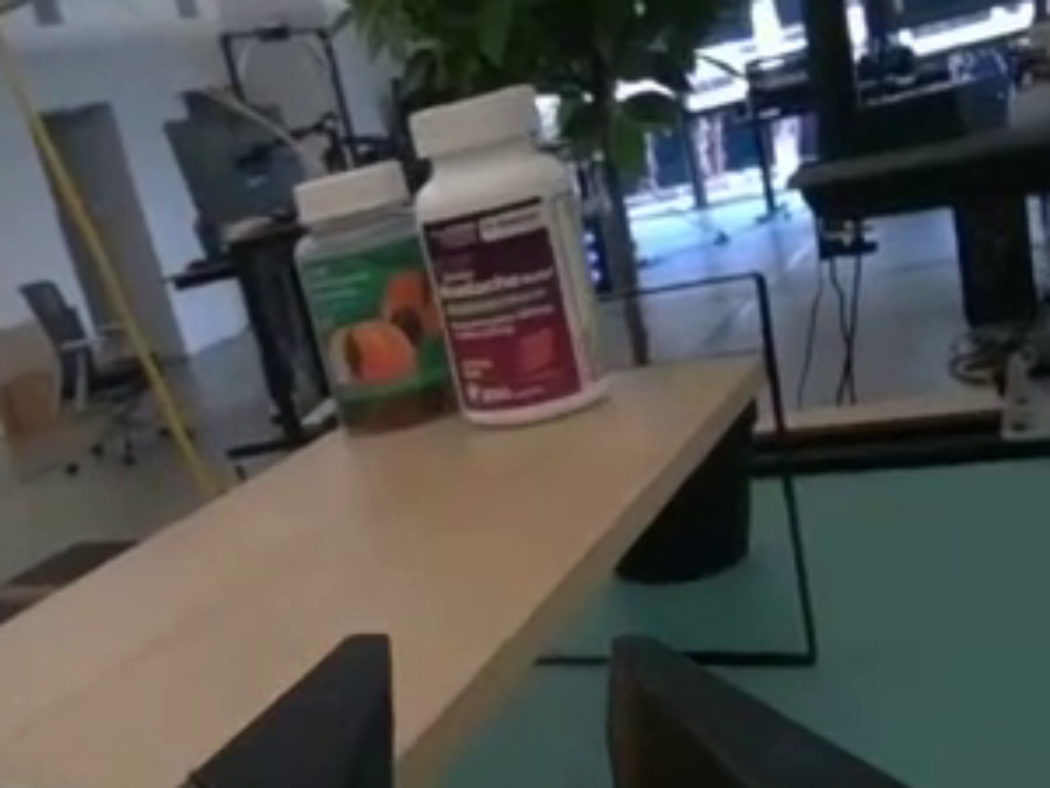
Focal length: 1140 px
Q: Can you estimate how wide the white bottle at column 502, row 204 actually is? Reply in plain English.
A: My estimate is 6.0 centimetres.
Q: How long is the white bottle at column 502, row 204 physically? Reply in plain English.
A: It's 12.7 centimetres long.
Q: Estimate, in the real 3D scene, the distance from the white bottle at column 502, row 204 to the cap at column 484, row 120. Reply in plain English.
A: Approximately 3.4 centimetres.
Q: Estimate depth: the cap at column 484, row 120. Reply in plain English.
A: The cap at column 484, row 120 sits about 43.8 centimetres away.
